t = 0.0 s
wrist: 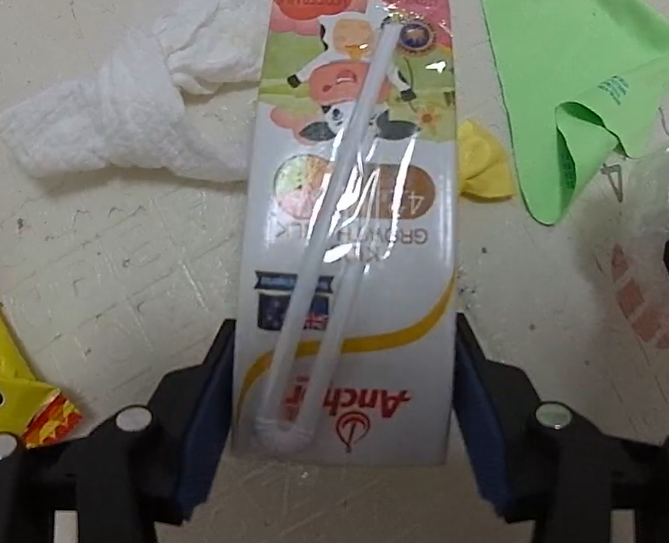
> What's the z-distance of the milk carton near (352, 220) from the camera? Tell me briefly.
Approximately 102 millimeters.
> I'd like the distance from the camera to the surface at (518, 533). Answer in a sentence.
It's roughly 162 millimeters from the lens.
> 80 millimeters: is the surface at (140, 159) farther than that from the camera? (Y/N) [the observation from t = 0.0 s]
Y
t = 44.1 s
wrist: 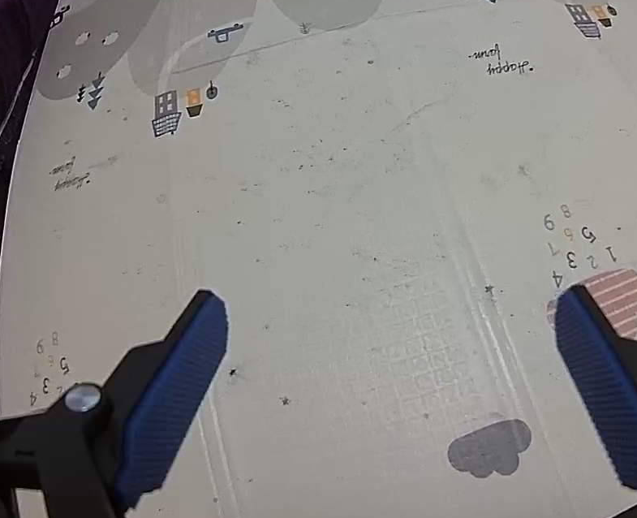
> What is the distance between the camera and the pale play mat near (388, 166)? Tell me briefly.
Looks like 739 millimeters.
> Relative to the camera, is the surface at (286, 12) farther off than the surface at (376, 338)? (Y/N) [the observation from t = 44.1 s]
Y
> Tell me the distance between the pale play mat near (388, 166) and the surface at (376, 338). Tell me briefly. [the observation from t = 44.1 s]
About 263 millimeters, straight-line.
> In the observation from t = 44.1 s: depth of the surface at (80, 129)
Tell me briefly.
Maybe 871 millimeters.
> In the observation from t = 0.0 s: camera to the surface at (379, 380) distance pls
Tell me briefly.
Approximately 100 millimeters.
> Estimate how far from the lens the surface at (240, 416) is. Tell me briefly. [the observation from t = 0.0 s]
Looks like 101 millimeters.
